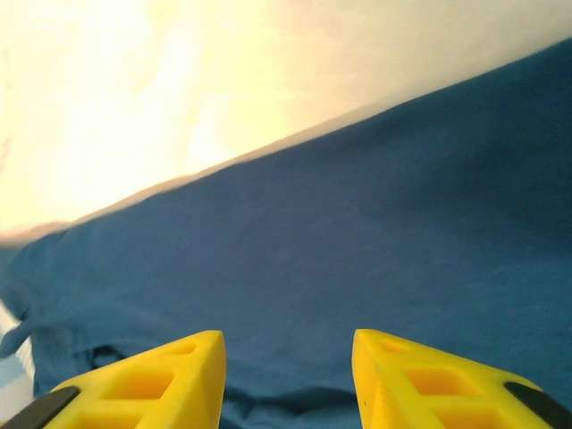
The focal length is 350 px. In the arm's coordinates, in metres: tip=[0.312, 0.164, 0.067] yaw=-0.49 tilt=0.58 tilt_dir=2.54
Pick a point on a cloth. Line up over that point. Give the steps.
Cloth: pixel (416, 223)
Where the gripper would land: (366, 257)
Gap right in the image: about 0.016 m
Gap up in the image: about 0.019 m
Image right, in the arm's axes = (cos(yaw), sin(yaw)) = (cos(-0.49), sin(-0.49)) = (0.882, -0.471)
Image up, in the arm's axes = (-sin(yaw), cos(yaw)) = (0.471, 0.882)
Move = gap right * image right + gap up * image up = 0.016 * (0.882, -0.471) + 0.019 * (0.471, 0.882) = (0.023, 0.009) m
Target = tip + move = (0.312, 0.164) + (0.023, 0.009) = (0.335, 0.173) m
Distance to move = sqrt(0.023^2 + 0.009^2) = 0.025 m
Lined up before moving (within 0.02 m)? 0.025 >= 0.02, so no
